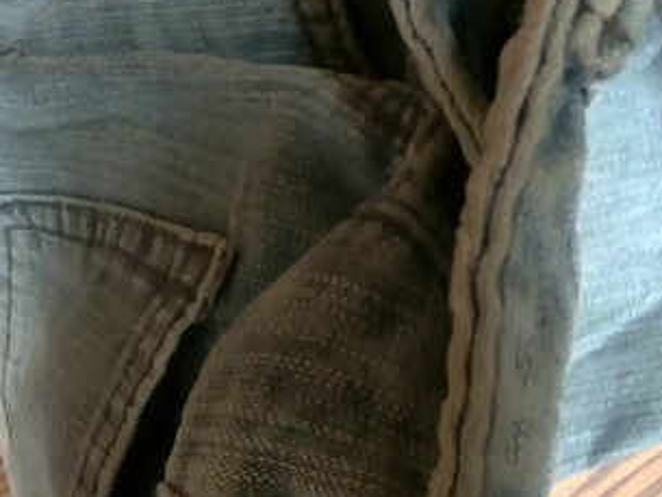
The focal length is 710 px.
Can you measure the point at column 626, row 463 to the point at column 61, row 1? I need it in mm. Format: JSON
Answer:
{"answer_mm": 267}
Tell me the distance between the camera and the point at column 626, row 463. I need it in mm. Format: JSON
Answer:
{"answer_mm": 283}
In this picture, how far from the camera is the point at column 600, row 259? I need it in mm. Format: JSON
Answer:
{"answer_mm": 242}
